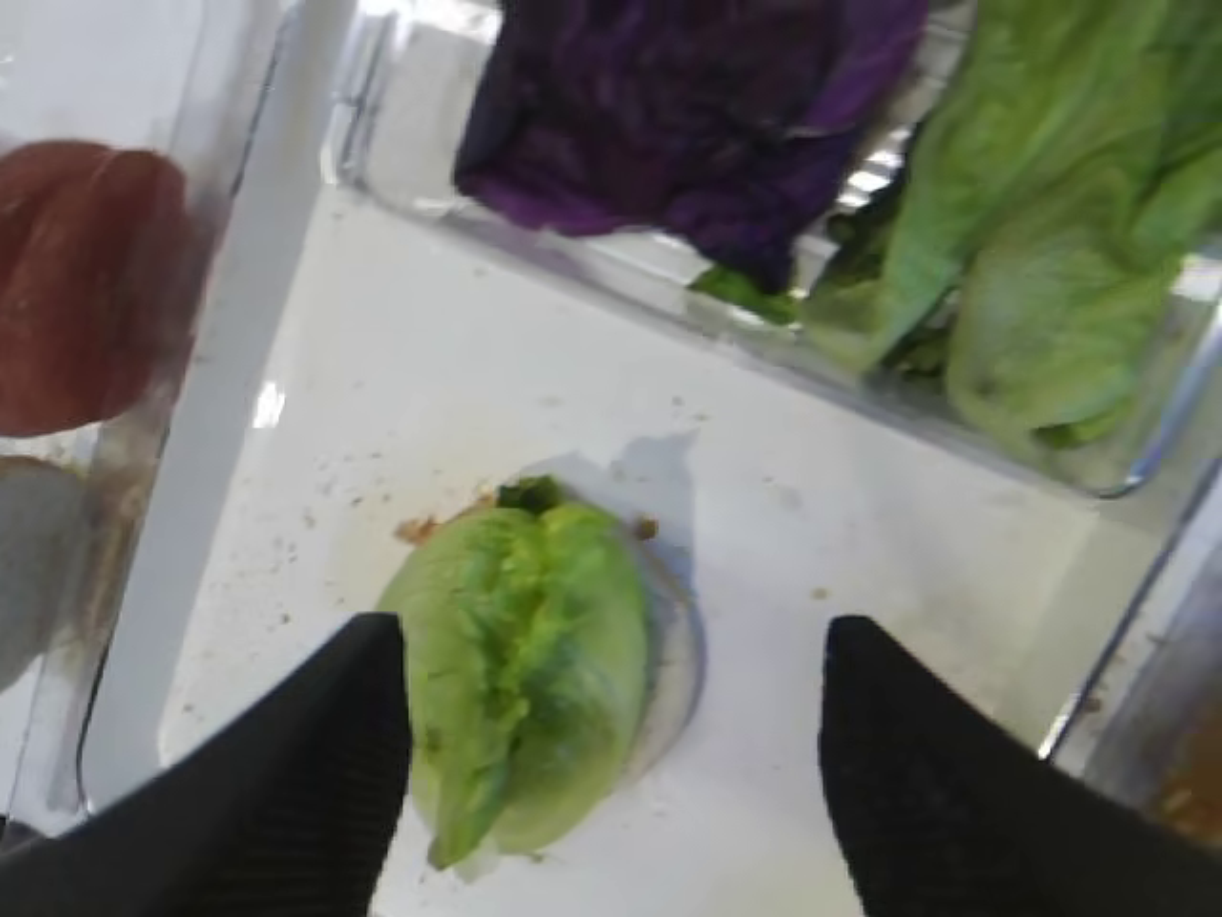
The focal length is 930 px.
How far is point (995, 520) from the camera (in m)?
0.236
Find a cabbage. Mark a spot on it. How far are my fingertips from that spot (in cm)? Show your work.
Where the fingertips would meet: pixel (614, 687), depth ≈ 11.9 cm
Cabbage: pixel (520, 606), depth ≈ 23.6 cm
Ahead = object depth − fingertip depth = 23.6 − 11.9 = 11.7 cm
Right of the fingertips ≈ -2.4 cm
Down from the fingertips ≈ 1.2 cm
Total distance = √(ahead² + right² + down²) = √(11.7² + (-2.4)² + 1.2²) = 12.0 cm
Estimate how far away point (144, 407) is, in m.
0.309
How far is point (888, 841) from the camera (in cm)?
9.5
